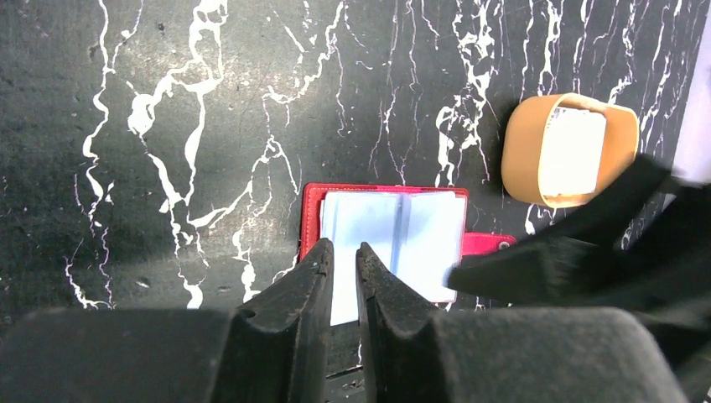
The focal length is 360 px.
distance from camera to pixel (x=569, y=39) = 36.9 cm
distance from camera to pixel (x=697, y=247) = 14.2 cm
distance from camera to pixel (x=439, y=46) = 28.0 cm
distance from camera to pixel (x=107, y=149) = 17.9 cm
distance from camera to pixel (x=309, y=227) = 24.6 cm
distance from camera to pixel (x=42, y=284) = 17.5 cm
